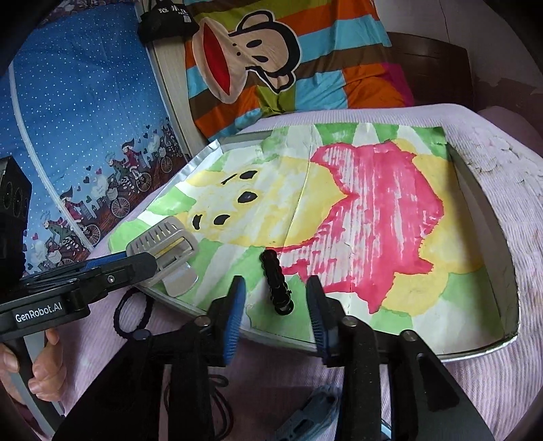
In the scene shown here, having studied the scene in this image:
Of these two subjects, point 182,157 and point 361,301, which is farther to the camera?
point 182,157

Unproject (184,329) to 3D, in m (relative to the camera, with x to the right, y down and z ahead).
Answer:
(-0.036, 0.042, 0.074)

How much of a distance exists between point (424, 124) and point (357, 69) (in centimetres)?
98.5

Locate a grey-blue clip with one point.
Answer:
[312, 414]

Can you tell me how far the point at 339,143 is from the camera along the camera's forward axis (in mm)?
237

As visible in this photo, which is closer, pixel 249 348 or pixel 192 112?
pixel 249 348

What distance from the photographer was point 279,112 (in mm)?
1016

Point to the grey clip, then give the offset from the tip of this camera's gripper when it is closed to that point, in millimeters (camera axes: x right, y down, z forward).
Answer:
[163, 244], offset (-83, -25, 11)

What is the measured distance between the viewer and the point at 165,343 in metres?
0.065

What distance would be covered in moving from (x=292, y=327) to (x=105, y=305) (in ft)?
0.634

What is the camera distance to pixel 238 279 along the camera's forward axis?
11.8 cm

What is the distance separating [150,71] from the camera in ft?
2.369

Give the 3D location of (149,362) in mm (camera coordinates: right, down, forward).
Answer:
(-44, 48, 54)

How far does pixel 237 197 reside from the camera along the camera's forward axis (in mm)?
236

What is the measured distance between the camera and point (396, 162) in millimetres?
199

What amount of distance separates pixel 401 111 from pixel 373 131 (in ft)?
0.484

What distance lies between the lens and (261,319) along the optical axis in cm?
13.4

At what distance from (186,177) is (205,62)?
1212 mm

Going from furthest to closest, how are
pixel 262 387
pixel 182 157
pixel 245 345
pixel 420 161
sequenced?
pixel 182 157
pixel 420 161
pixel 245 345
pixel 262 387

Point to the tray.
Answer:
[491, 237]
